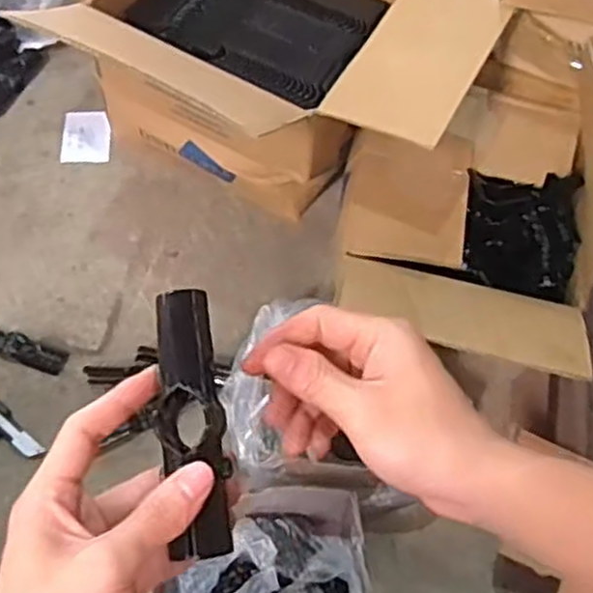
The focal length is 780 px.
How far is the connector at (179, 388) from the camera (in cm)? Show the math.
Edge pixels: (175, 288), (204, 559)
Actual size ≈ 13.6 cm
Size in the image = √((204 - 175)² + (559 - 288)²) = 273 px
Depth = focal length · actual size / size in the image = 780 · 13.6 / 273 = 38.9 cm
